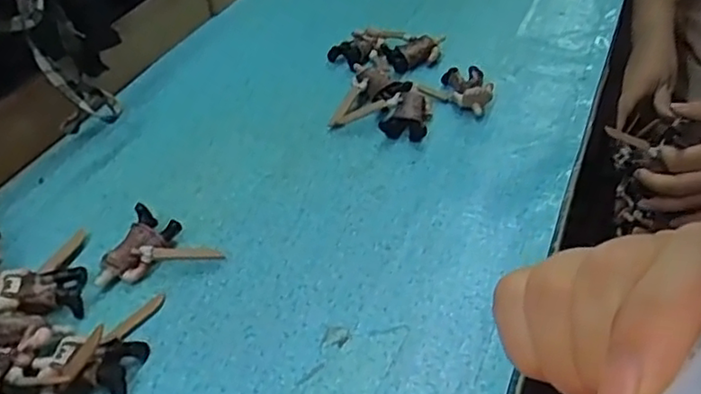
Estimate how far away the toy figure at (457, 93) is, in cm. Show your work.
Edge pixels: (414, 84), (483, 115)
Real size: about 6.8 cm
Size in the image = sqrt((483 - 414)^2 + (115 - 84)^2) = 76 px
Focal length: about 650 px
Distance = focal length * real size / size in the image = 650 * 6.8 / 76 = 58.2 cm
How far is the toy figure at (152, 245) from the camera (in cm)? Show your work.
Edge pixels: (102, 257), (225, 257)
Real size: about 8.3 cm
Size in the image = 225 - 102 = 123 px
Distance = focal length * real size / size in the image = 650 * 8.3 / 123 = 43.9 cm
